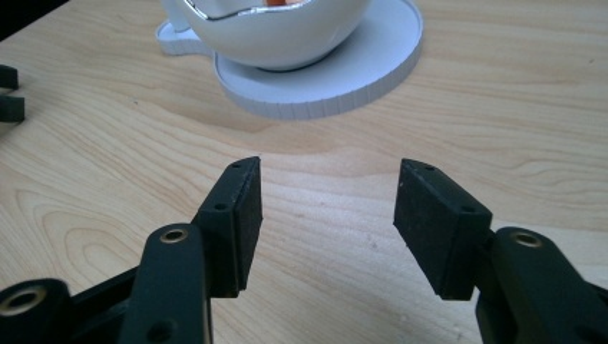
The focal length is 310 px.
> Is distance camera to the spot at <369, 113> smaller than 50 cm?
yep
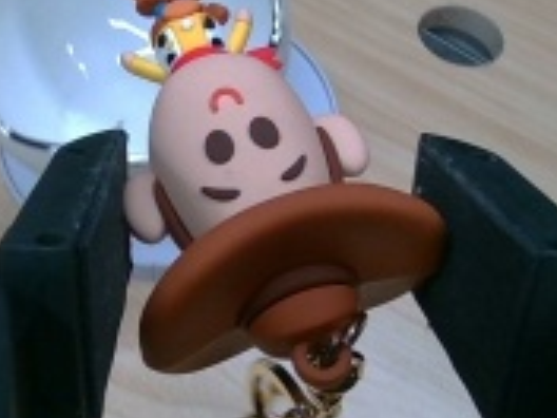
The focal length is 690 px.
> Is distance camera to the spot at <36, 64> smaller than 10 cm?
nope
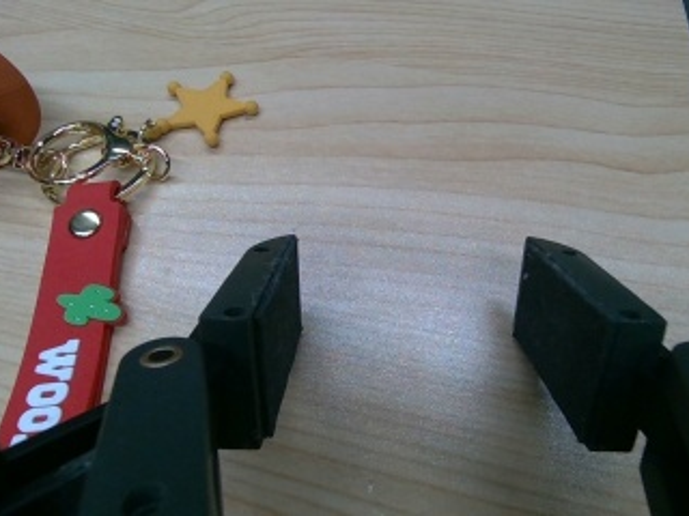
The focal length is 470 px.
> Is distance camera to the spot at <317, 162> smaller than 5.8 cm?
nope
